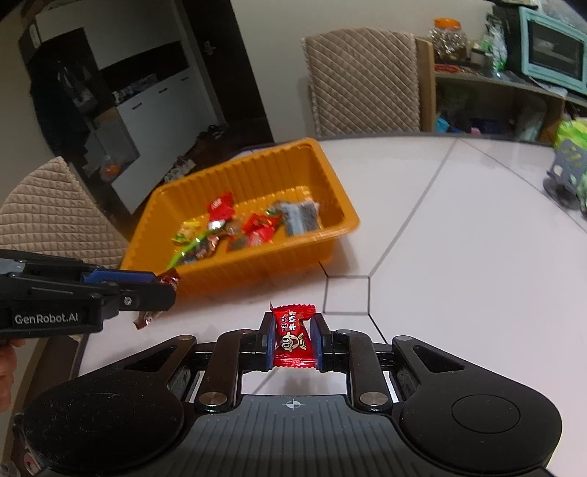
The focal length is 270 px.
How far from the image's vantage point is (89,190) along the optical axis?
177.2 cm

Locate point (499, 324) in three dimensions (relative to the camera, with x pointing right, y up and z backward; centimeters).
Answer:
(20.1, -6.9, -20.6)

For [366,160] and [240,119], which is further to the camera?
[240,119]

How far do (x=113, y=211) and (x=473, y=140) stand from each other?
235.4 centimetres

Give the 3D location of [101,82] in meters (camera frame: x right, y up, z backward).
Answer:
(-1.494, 1.341, -1.430)

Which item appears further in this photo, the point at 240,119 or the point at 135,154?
the point at 240,119

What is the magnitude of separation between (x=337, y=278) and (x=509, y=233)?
235 millimetres

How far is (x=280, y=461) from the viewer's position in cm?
3.9

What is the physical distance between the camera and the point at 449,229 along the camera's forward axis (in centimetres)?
30.1

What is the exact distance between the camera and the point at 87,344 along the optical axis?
0.305 metres

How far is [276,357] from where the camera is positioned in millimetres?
131

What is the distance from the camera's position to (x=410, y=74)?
2.618 feet

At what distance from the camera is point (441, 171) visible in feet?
1.251

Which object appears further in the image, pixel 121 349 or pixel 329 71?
pixel 329 71

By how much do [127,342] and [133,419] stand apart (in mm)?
317

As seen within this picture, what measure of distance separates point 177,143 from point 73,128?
3.619 feet

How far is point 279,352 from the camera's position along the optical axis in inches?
5.20
